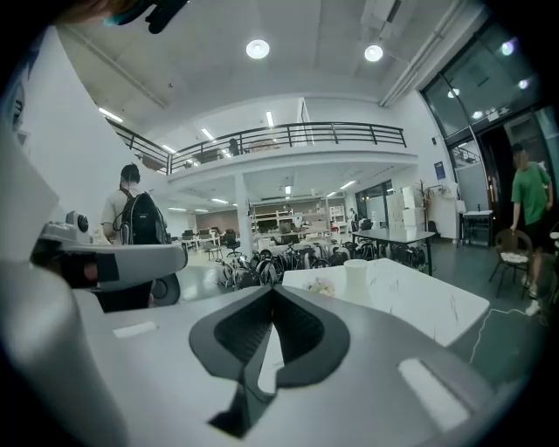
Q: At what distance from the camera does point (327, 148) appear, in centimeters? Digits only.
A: 282.3
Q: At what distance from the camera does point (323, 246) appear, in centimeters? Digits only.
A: 273.0
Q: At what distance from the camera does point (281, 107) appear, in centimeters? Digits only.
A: 425.2
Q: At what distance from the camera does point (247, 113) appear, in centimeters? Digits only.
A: 438.2
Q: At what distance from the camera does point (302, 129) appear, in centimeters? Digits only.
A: 313.9
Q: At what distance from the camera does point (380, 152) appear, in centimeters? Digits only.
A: 275.9
